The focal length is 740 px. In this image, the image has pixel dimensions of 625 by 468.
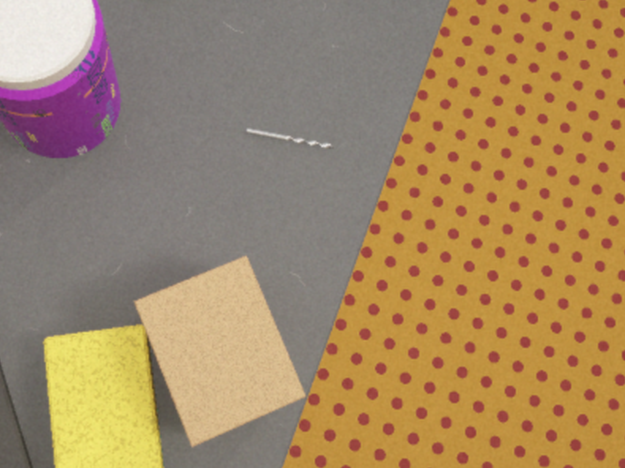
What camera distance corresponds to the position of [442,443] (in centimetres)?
143.7

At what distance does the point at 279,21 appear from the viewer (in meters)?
0.561

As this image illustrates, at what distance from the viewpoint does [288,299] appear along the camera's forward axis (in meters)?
0.525

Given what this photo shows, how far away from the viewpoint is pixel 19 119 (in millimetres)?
429

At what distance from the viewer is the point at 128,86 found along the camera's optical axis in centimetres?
53.3

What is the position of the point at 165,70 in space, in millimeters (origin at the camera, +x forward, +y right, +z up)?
(539, -109, 121)

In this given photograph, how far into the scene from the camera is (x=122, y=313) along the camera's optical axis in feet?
1.652

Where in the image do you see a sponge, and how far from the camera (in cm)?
(103, 411), 45.3 cm

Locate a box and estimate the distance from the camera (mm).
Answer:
[219, 350], 422 mm

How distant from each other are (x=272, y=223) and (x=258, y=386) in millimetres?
146

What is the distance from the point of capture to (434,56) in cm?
157.8

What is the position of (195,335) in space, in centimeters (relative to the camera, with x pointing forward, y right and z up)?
(42.1, -6.7, -5.9)

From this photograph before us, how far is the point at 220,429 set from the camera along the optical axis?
1.359 feet
